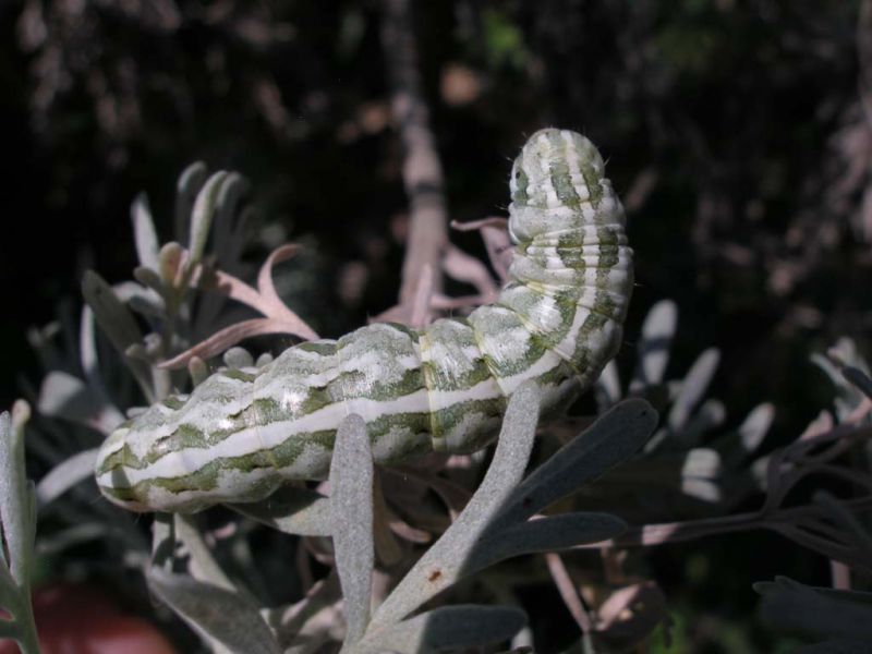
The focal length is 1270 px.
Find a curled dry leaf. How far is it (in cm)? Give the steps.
Position in the image: (252, 300)
Opposite edges: (162, 367), (298, 249)
Apparent size = √((298 - 162)² + (367 - 249)²) = 180 px
True size ≈ 1.1 cm
Depth = focal length · true size / apparent size = 1270 · 1.1 / 180 = 7.8 cm
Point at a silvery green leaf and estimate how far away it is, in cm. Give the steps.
Position in the image: (473, 515)
Opposite edges: (382, 626), (539, 390)
Apparent size = √((539 - 382)² + (626 - 390)²) = 283 px
True size ≈ 1.4 cm
Depth = focal length · true size / apparent size = 1270 · 1.4 / 283 = 6.3 cm
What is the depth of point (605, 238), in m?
0.074
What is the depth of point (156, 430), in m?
0.071
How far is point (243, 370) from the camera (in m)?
0.073
